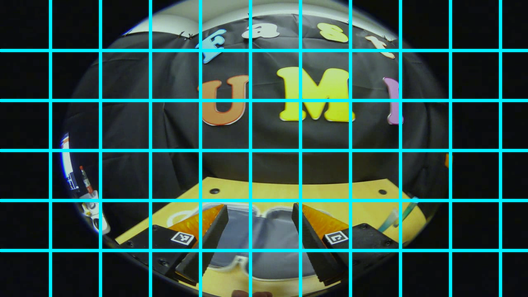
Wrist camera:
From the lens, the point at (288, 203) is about forty-five centimetres away.
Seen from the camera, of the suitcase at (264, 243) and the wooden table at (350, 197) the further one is the wooden table.
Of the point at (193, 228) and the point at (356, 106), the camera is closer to the point at (193, 228).
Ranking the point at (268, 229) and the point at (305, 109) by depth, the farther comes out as the point at (305, 109).
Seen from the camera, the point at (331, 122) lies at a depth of forty-eight centimetres.
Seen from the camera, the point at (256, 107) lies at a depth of fifty-four centimetres.
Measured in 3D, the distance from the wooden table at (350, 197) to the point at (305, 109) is forty-six centimetres.
